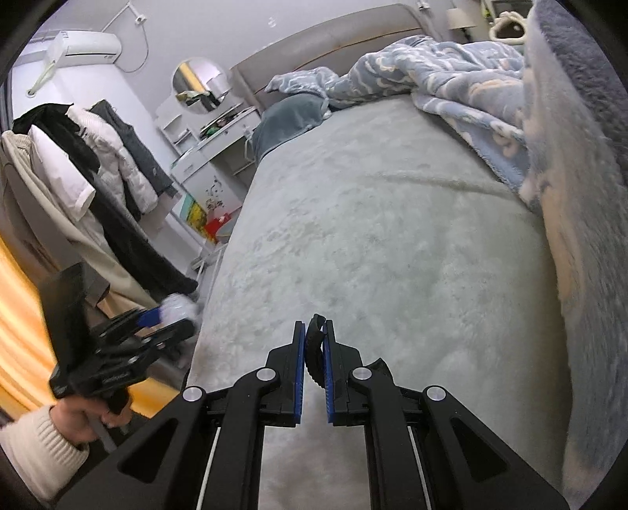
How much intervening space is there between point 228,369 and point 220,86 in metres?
1.803

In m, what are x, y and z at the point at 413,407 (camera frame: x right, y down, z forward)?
(0.033, 0.047, 0.064)

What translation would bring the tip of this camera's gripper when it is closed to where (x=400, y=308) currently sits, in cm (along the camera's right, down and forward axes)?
(6.6, -0.3, 4.7)

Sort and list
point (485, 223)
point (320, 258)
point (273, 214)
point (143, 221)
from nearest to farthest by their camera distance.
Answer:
point (485, 223) → point (320, 258) → point (273, 214) → point (143, 221)

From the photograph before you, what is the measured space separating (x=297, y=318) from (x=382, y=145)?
0.369 meters

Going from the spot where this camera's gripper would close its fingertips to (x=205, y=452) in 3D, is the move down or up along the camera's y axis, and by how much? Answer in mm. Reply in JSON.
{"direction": "down", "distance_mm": 20}

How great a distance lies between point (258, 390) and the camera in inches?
2.64

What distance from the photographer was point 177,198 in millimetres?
1131

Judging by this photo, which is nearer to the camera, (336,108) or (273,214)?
(273,214)

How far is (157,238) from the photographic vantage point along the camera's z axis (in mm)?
1243

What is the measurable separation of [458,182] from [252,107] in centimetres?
159.5

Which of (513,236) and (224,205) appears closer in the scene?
(513,236)

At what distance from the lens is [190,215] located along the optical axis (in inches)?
61.25

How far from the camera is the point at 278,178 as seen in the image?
0.566 meters

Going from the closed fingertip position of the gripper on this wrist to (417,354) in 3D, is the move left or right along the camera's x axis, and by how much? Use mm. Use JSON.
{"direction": "right", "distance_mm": 69}

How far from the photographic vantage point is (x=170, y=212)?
124.6cm

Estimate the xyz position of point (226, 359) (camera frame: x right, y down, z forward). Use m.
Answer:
(-0.093, 0.101, 0.230)

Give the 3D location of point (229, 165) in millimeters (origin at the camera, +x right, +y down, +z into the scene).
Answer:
(-684, -802, 1752)

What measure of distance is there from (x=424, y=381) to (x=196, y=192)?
1.890 m

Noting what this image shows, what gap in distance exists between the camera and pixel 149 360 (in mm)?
147

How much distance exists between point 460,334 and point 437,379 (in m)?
0.035

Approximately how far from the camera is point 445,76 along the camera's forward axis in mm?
324

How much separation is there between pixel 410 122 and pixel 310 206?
1.078 feet

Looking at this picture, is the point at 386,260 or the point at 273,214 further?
the point at 273,214

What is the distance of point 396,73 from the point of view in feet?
1.929

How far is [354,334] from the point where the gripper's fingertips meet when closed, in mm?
63

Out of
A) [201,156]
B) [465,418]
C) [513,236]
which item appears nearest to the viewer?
[465,418]
